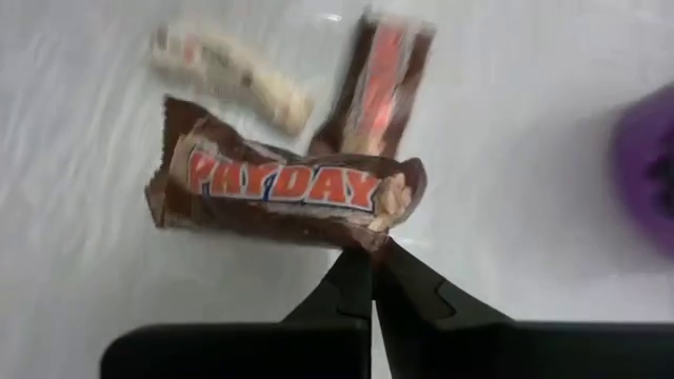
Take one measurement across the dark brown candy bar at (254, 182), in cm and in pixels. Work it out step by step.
True size ≈ 7.8 cm
Edge pixels: (163, 161), (406, 217)
Apparent size = √((406 - 163)² + (217 - 161)²) = 249 px
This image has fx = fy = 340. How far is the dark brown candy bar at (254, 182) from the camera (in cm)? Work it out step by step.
Distance = focal length × true size / apparent size = 340 × 7.8 / 249 = 10.7 cm
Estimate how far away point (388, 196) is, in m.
0.10
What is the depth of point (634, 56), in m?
0.24
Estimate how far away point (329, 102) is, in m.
0.17
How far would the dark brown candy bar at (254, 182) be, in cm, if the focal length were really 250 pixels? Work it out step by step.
Distance = focal length × true size / apparent size = 250 × 7.8 / 249 = 7.8 cm
